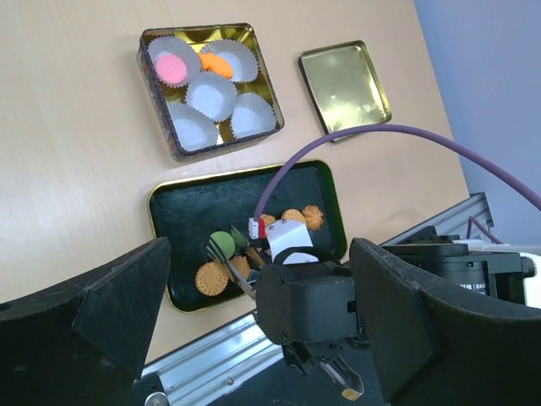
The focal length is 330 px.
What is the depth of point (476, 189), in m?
0.825
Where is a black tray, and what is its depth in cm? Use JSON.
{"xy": [188, 209], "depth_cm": 47.8}
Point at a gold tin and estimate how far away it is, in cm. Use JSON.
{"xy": [199, 35], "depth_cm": 47.8}
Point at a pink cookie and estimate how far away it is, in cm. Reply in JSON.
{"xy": [172, 71], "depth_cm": 47.0}
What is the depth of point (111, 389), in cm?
9.7
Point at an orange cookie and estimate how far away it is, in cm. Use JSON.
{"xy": [211, 279], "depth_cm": 47.1}
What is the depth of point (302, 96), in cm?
59.4
